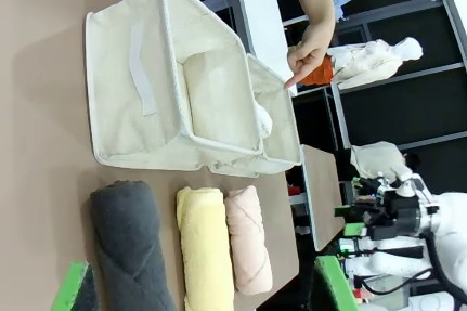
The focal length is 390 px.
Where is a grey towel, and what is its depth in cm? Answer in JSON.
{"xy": [134, 268], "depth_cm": 41.8}
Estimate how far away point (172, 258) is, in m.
0.593
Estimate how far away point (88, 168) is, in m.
0.469
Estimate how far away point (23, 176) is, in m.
0.379
